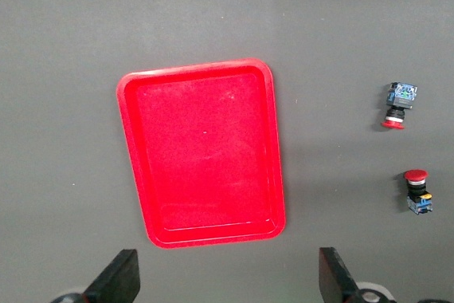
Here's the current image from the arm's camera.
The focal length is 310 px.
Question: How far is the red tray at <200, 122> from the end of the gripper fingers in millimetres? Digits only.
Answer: 420

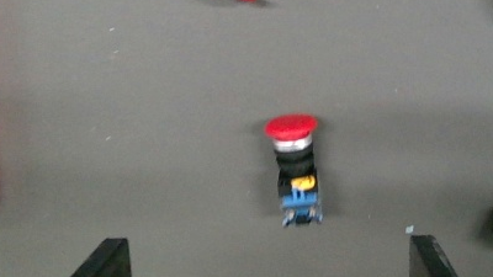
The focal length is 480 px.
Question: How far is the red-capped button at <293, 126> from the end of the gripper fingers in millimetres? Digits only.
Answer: 188

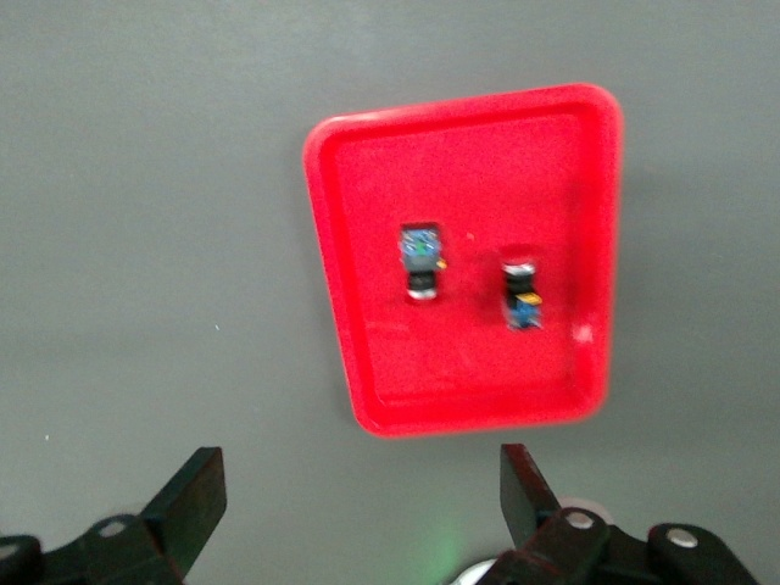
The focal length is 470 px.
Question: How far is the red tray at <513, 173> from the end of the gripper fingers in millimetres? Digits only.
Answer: 340

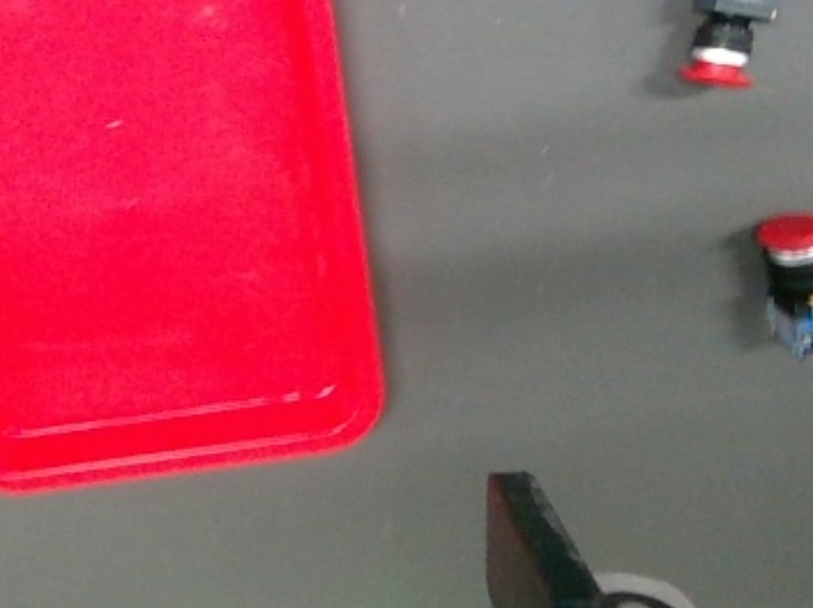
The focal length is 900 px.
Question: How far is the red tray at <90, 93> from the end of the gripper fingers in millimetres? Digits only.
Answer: 377

